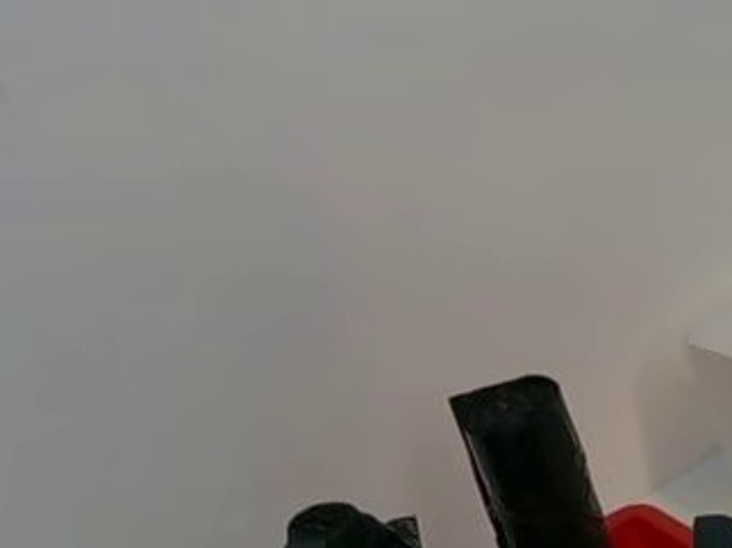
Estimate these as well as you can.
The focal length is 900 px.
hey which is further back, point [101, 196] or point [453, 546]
Farther: point [453, 546]

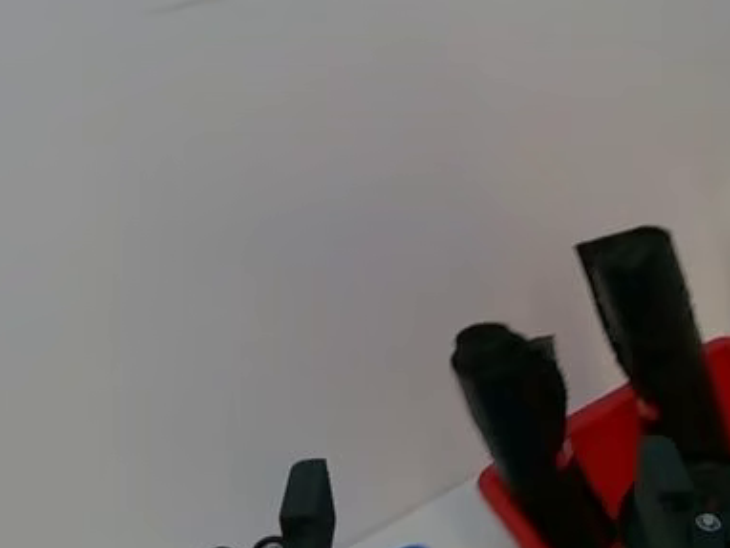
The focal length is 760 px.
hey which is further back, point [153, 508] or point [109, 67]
Farther: point [153, 508]

